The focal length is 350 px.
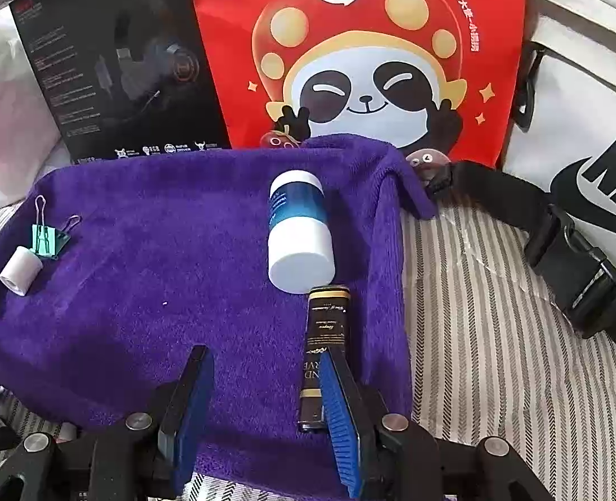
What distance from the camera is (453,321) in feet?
0.60

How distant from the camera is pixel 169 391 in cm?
8.2

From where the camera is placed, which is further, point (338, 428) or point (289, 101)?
point (289, 101)

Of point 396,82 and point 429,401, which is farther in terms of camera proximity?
point 396,82

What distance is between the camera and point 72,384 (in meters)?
0.16

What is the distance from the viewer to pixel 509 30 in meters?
0.17

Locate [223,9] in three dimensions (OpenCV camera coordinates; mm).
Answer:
(-53, -170, 195)

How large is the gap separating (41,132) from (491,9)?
0.44m

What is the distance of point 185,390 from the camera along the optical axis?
3.24 inches

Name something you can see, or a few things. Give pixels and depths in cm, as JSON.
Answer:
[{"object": "dark tube", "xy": [325, 335], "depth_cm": 16.7}, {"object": "black box", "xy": [114, 70], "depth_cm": 24.7}, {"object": "towel", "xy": [147, 290], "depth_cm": 20.6}]

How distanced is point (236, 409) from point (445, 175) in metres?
0.20

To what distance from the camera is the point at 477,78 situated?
0.655 feet

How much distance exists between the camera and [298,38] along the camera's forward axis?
20.4 cm

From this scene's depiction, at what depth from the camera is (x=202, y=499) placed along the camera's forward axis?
12.4 centimetres

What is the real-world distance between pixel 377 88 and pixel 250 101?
0.312 ft

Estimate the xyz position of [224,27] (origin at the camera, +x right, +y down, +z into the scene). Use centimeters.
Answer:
(-5.5, -16.0, 20.5)

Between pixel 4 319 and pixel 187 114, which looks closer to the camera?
pixel 4 319

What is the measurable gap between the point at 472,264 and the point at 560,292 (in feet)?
0.21
